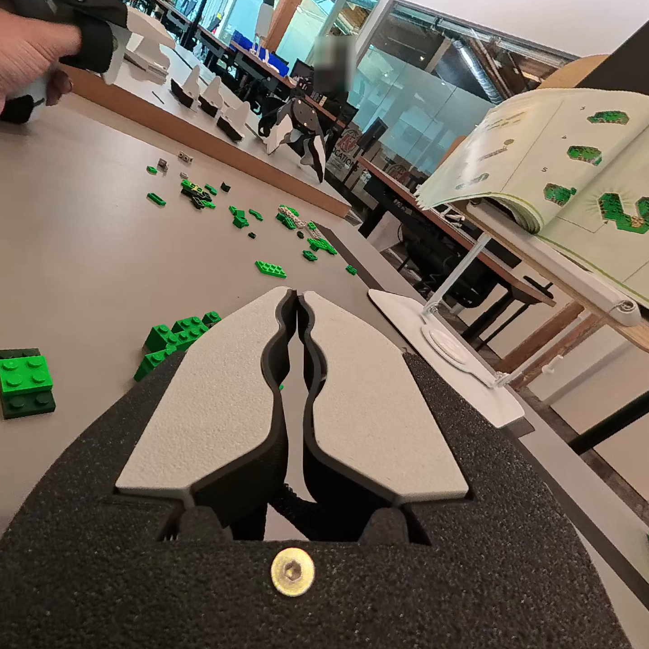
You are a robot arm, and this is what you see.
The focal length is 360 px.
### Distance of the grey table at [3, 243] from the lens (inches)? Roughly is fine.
7 in

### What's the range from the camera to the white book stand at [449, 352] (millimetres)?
476 mm

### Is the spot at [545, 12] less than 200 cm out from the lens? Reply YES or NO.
NO

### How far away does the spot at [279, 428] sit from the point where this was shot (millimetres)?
73 mm

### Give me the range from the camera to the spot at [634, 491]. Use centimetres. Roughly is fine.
303 cm

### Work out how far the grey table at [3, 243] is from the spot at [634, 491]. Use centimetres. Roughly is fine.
404 cm

